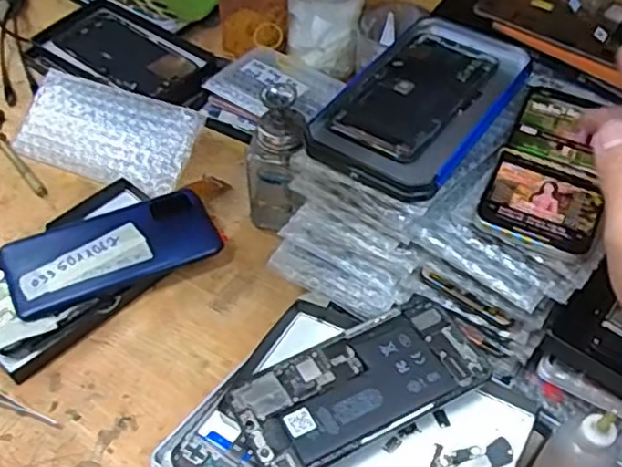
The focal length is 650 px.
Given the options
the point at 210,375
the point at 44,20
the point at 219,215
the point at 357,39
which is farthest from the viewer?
the point at 44,20

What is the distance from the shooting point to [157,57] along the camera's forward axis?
2.197 ft

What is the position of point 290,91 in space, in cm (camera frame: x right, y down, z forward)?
(-1.5, -10.3, 49.0)

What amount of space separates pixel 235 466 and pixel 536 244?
9.02 inches

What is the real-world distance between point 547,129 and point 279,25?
0.329m

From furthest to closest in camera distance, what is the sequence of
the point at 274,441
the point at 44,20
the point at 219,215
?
the point at 44,20 > the point at 219,215 > the point at 274,441

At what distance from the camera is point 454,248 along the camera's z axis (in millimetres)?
414

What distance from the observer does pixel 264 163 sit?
51.3cm

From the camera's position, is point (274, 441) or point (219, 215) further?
point (219, 215)

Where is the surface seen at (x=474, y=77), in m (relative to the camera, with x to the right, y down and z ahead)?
(0.118, -0.110, 0.483)

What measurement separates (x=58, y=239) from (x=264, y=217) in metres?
0.170

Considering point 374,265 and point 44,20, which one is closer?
point 374,265

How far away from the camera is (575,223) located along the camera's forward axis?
1.307 feet

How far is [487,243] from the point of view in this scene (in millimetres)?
406

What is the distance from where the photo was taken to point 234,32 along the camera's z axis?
695 mm

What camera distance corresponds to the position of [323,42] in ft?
2.120

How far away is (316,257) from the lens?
46.1 cm

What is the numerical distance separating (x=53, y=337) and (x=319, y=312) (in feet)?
0.653

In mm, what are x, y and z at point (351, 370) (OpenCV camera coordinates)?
(26, 88, 407)

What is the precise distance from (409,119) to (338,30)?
22.8 cm

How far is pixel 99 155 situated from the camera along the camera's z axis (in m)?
0.590

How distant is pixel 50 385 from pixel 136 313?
0.273 ft
